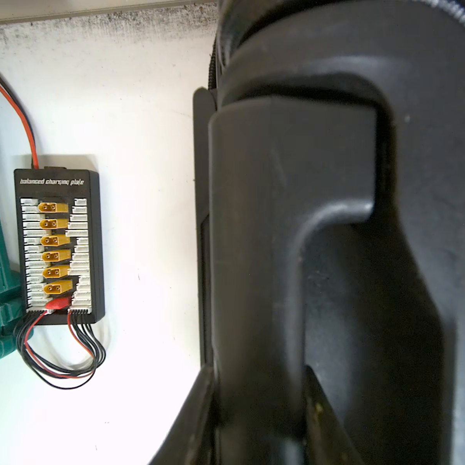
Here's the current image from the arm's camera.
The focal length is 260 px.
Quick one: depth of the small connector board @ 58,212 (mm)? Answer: 243 millimeters.
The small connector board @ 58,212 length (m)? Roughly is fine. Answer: 0.14 meters.
